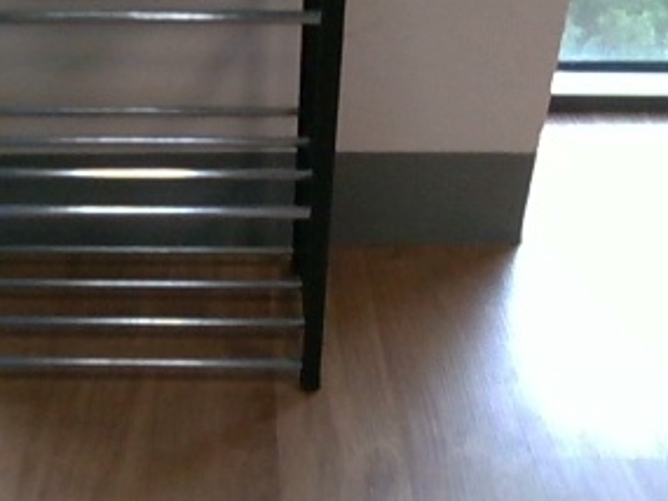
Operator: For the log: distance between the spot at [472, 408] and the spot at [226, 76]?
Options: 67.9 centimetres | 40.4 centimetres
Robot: 40.4 centimetres
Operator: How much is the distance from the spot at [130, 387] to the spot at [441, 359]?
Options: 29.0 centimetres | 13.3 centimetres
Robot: 29.0 centimetres
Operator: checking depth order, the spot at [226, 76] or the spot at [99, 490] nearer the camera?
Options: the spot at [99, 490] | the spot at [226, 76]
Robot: the spot at [99, 490]
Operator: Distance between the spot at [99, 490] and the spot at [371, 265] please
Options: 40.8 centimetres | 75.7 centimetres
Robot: 40.8 centimetres
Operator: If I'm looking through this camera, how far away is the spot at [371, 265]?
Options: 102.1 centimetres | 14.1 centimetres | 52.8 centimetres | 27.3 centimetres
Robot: 102.1 centimetres
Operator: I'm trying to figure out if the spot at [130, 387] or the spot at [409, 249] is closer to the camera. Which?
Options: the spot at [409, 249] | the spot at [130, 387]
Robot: the spot at [130, 387]
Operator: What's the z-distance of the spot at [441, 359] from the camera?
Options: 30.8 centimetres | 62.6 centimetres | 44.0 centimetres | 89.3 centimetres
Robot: 89.3 centimetres
